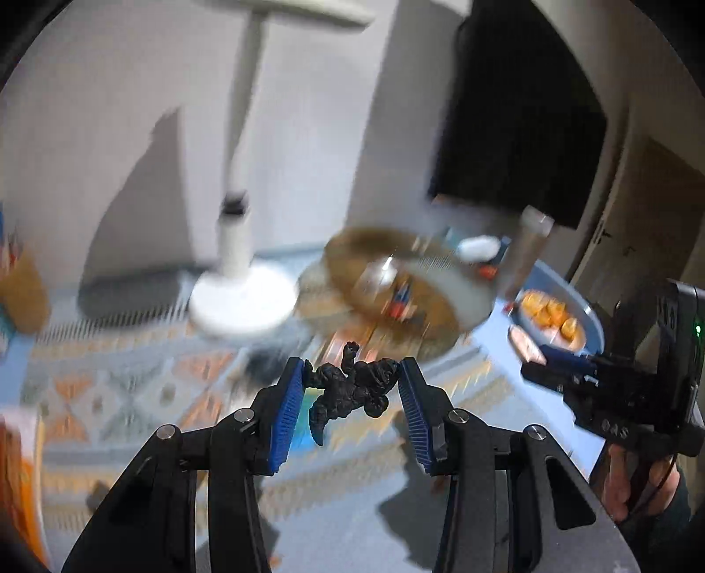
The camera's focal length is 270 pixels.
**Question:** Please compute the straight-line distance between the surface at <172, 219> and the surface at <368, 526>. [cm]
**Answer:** 46.1 cm

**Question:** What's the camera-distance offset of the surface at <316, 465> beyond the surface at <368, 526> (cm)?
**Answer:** 4.3 cm

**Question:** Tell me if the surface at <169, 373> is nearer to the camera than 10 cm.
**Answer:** no

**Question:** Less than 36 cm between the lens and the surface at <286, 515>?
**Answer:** yes

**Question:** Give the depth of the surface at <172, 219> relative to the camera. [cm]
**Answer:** 34.0 cm

